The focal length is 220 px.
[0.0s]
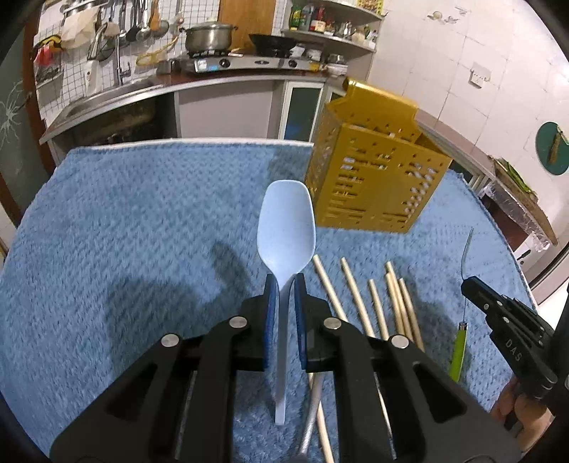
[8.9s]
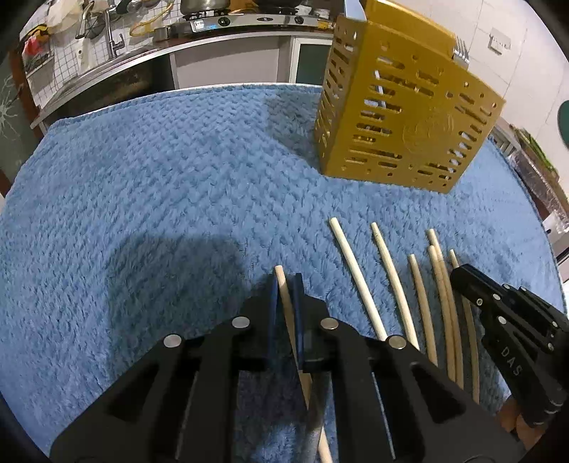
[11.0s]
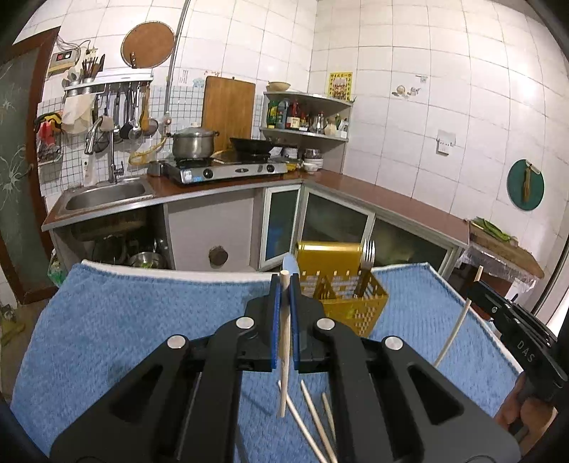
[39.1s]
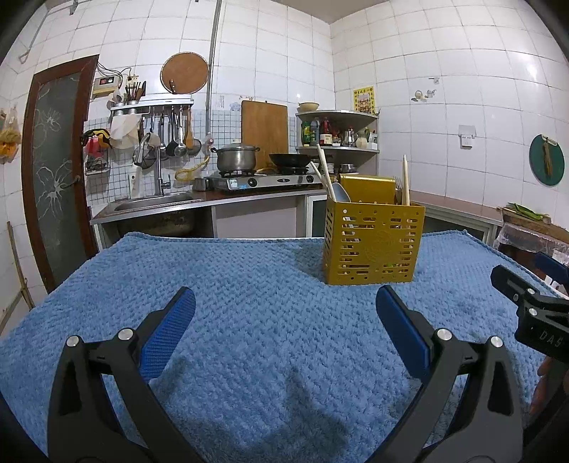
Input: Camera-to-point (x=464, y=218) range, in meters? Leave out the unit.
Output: 0.821
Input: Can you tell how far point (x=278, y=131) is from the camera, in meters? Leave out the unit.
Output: 1.742
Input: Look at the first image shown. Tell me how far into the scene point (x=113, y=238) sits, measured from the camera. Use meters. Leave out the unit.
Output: 0.200
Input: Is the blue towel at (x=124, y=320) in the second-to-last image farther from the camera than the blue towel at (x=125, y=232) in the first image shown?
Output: Yes.
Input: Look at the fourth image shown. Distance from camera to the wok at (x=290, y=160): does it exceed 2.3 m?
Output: No.
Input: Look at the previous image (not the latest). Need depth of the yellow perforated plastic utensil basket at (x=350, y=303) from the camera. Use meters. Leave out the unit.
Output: 0.268
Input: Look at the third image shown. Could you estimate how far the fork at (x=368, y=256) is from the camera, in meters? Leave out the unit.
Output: 0.336
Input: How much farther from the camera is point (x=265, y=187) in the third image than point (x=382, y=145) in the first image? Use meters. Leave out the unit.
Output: 1.083
